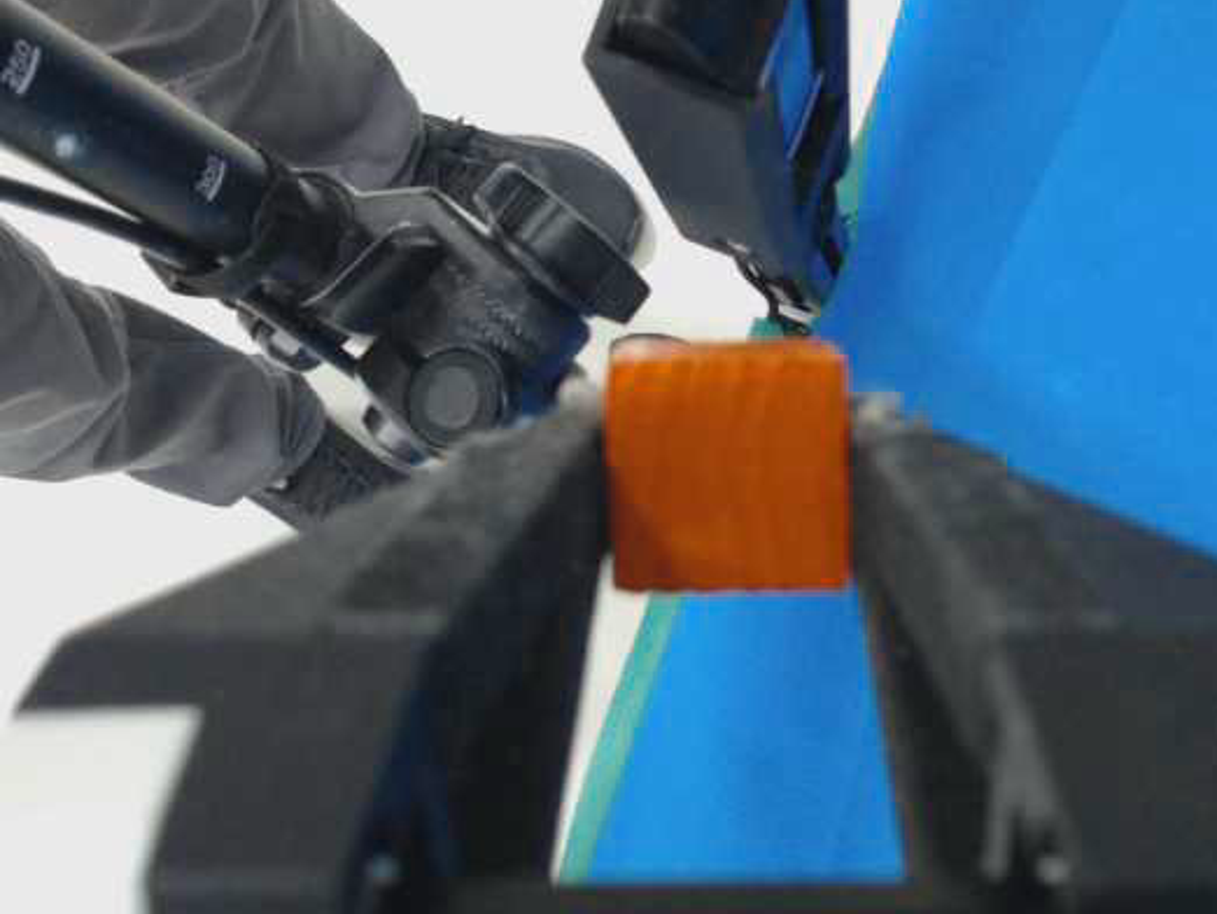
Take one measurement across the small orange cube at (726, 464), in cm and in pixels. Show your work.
Physical size ≈ 2.6 cm
Edge pixels: (724, 345), (730, 592)
Size in pixels = √((730 - 724)² + (592 - 345)²) = 247 px
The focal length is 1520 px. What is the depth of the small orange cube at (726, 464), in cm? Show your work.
Depth = focal length × physical size / size in pixels = 1520 × 2.6 / 247 = 16.0 cm
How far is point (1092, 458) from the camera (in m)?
0.437
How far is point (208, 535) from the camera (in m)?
1.487
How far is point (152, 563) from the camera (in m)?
1.492
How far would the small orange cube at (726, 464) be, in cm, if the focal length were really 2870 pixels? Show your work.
Depth = focal length × physical size / size in pixels = 2870 × 2.6 / 247 = 30.2 cm
